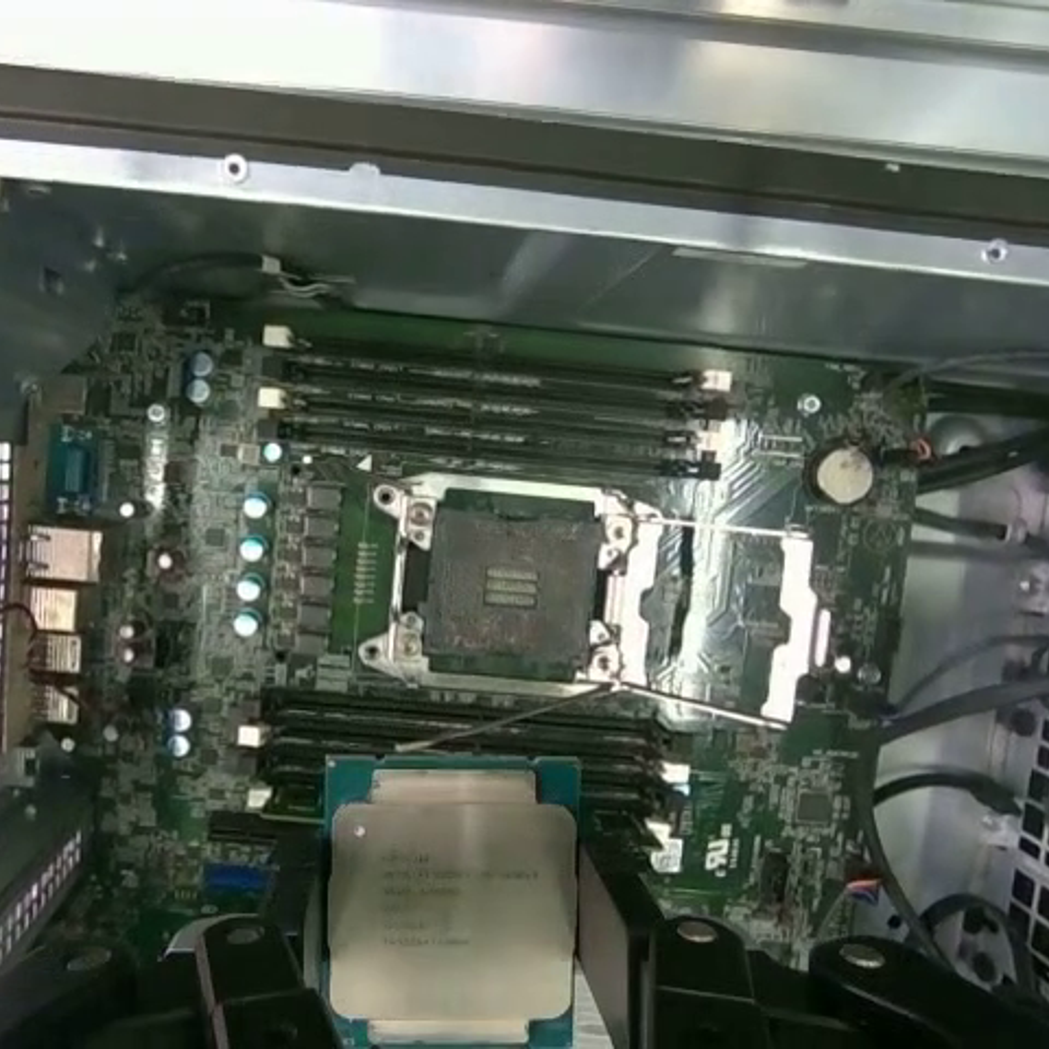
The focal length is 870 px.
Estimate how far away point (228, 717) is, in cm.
31.1
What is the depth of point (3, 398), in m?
0.237
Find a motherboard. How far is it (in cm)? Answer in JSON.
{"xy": [342, 534], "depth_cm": 31.0}
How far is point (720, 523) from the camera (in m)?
0.312
